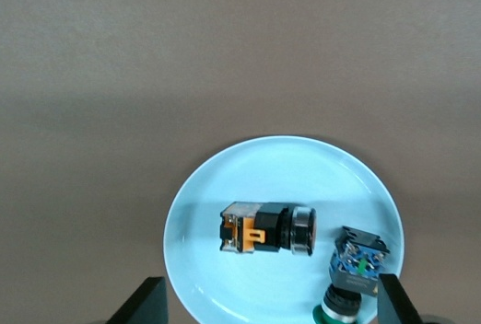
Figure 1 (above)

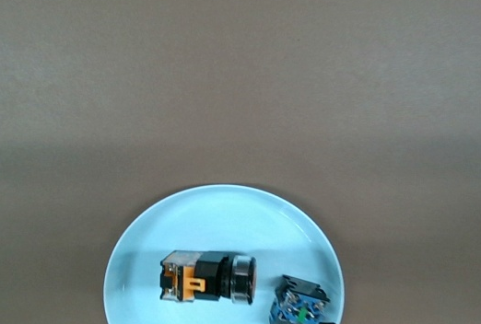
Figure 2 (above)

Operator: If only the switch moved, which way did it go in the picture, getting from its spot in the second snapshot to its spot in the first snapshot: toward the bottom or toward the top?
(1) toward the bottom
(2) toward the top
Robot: (2) toward the top
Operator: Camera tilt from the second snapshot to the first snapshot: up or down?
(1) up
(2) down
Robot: (2) down
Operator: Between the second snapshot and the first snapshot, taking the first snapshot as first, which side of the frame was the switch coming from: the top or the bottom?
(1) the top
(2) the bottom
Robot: (1) the top
